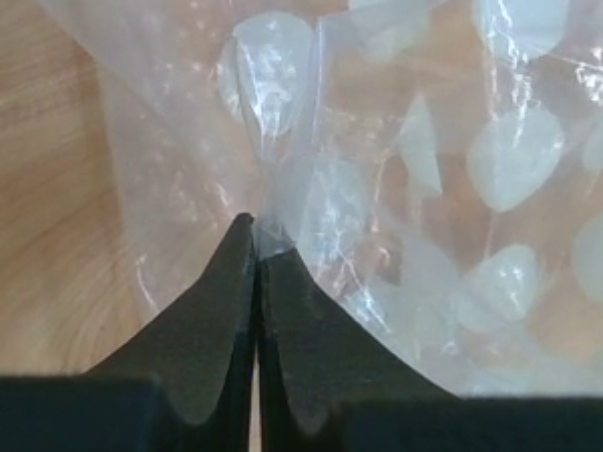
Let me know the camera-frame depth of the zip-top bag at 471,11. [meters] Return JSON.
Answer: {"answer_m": 0.232}
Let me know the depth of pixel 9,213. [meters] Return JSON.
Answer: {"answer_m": 0.160}
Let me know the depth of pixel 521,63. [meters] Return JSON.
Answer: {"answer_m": 0.245}
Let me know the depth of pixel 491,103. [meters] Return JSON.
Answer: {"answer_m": 0.242}
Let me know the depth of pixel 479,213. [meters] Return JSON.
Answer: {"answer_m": 0.248}
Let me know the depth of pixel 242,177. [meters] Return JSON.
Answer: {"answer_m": 0.196}
